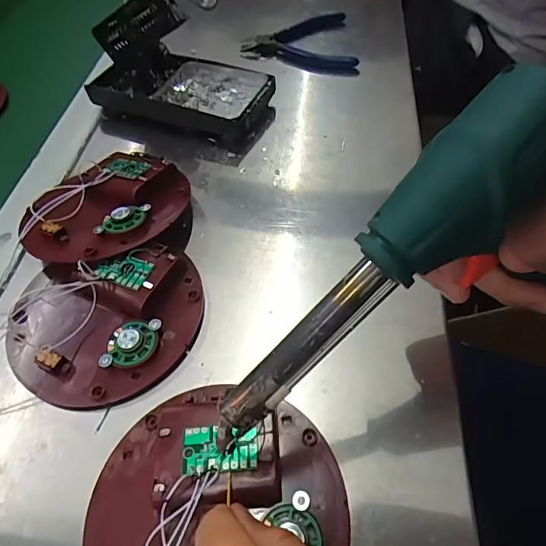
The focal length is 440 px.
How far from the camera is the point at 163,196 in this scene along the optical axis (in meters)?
0.318

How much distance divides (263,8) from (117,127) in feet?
0.984

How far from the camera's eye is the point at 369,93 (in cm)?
42.3

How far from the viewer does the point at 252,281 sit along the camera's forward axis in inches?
11.77

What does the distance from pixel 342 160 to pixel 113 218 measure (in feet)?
0.658

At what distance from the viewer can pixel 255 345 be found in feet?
0.890

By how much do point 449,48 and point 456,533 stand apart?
2.286ft

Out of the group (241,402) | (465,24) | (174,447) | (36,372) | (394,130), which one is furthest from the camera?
(465,24)

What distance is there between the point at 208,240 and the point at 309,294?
3.32 inches

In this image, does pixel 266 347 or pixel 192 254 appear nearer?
pixel 266 347

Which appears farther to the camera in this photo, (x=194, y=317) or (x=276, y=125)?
(x=276, y=125)

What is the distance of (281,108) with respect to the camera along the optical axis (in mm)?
419

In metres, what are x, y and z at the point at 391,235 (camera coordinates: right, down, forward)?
(0.041, -0.013, 0.154)

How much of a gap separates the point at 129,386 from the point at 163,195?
0.135 m

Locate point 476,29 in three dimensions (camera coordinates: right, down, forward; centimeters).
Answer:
(33.5, -40.0, 71.3)

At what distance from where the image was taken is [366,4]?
0.584 m

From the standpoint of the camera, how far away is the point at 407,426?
34.4 centimetres

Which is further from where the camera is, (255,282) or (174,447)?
(255,282)

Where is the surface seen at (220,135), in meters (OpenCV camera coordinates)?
(-0.046, -0.122, 0.388)

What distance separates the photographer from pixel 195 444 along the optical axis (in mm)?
217

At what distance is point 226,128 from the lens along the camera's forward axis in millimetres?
377

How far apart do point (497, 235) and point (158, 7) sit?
0.311 metres

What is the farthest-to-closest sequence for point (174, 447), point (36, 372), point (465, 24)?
point (465, 24) > point (36, 372) > point (174, 447)
